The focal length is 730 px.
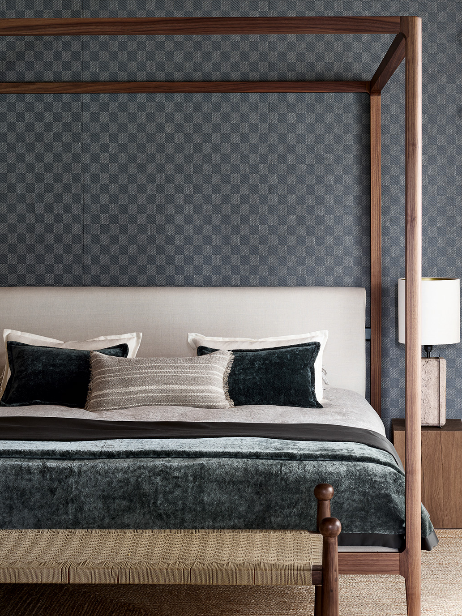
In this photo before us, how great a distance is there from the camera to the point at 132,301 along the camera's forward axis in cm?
416

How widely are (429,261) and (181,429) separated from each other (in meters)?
1.93

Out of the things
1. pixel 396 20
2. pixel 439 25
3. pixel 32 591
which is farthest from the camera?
pixel 439 25

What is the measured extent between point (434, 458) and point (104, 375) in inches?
68.4

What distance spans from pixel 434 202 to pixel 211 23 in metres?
2.13

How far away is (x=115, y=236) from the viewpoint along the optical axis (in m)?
4.26

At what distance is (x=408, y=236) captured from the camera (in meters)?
2.46

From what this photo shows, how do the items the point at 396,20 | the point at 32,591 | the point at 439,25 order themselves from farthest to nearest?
the point at 439,25 > the point at 32,591 > the point at 396,20

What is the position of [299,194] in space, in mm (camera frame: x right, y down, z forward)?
(398, -661, 4161)

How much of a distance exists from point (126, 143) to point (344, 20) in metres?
2.06

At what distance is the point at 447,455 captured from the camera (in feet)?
12.4

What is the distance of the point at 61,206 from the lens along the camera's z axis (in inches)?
168

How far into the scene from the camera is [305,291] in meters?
4.10

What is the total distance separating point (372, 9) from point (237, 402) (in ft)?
7.76

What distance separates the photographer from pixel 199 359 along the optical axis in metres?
3.64

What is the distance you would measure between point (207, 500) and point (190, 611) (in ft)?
2.09

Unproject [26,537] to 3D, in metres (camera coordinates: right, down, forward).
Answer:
(-0.65, 0.73, 2.43)

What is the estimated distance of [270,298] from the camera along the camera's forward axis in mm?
4107

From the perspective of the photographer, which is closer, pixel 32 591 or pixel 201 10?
pixel 32 591

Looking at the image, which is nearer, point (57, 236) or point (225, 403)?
point (225, 403)

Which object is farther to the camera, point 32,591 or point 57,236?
point 57,236

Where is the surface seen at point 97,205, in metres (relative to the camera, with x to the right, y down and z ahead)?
(-0.78, -0.60, 4.25)

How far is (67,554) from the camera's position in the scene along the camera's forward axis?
228 cm
